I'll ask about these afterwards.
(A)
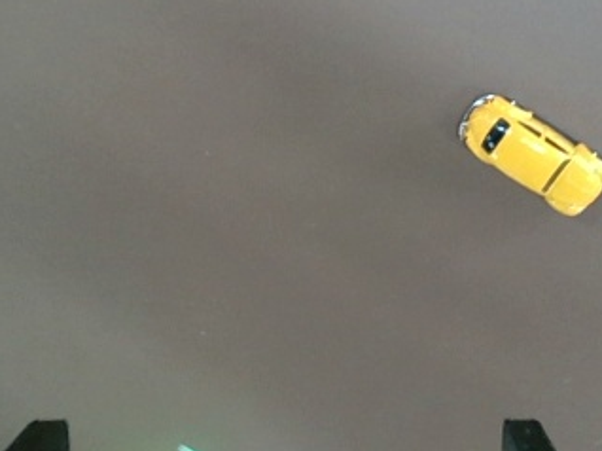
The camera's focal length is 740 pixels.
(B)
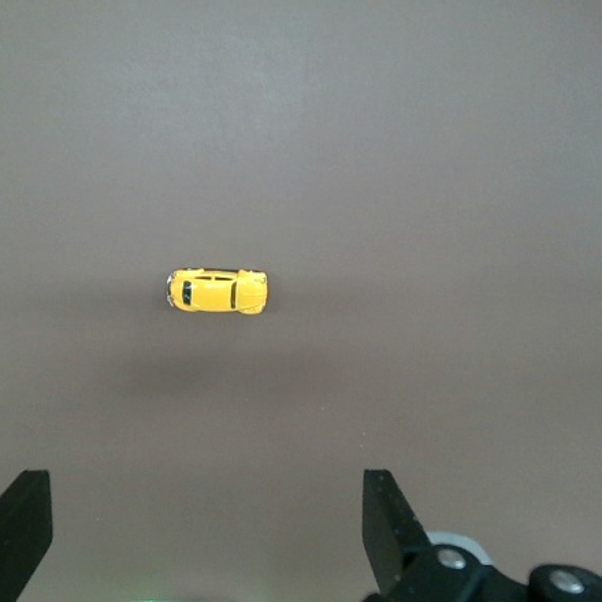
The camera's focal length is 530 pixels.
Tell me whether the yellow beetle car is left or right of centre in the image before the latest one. right
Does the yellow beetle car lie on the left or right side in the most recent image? left
